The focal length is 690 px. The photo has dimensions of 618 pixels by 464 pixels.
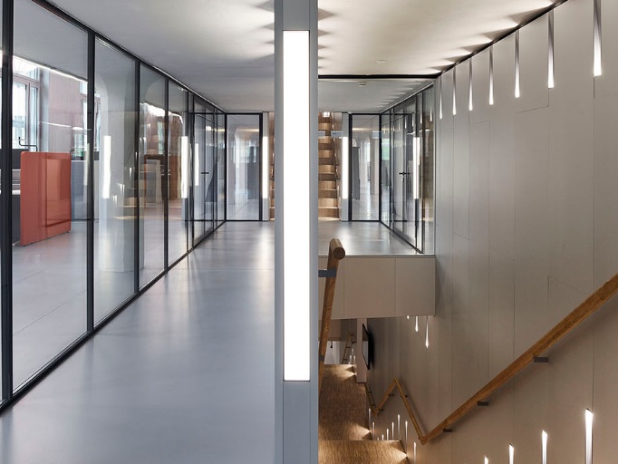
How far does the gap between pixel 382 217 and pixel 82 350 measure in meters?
9.64

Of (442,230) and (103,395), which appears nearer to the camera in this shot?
(103,395)

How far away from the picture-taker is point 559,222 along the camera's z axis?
540 cm

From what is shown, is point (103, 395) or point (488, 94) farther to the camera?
point (488, 94)

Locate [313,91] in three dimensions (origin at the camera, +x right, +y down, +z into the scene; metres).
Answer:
(0.03, -0.66, 3.16)

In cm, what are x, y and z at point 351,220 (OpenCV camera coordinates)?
(95, -28, 1530)

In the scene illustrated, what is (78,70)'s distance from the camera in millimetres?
6051

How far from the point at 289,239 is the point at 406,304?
296 inches

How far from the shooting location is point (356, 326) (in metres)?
19.2

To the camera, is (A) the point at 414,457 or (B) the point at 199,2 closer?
(B) the point at 199,2

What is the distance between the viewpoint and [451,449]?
29.3 ft

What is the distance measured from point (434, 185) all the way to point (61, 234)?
6148 millimetres

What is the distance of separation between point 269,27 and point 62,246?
105 inches

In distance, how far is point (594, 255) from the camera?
15.4 feet

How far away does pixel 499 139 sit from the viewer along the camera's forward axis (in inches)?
278

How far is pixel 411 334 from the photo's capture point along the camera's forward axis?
12.2 metres

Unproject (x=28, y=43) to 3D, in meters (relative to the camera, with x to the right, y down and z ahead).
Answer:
(-2.12, -1.44, 5.19)

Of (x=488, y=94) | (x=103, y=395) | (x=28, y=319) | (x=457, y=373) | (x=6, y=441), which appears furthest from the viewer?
(x=457, y=373)

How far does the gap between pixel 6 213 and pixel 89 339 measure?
207cm

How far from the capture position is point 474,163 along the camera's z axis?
815cm

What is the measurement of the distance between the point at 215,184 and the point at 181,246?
424cm

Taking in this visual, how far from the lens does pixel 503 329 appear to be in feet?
22.7

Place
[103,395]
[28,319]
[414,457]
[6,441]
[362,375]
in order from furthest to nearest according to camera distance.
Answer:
[362,375] → [414,457] → [28,319] → [103,395] → [6,441]
